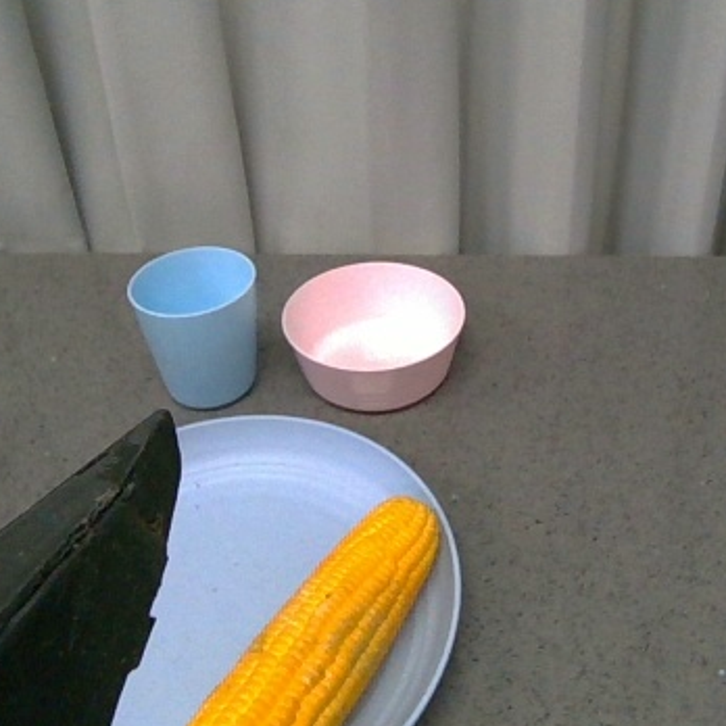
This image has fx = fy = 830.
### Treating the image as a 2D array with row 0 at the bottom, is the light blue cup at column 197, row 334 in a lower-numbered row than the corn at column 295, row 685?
no

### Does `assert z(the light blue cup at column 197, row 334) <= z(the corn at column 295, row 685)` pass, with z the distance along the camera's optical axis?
no

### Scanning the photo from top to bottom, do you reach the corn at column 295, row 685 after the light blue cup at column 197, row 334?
yes

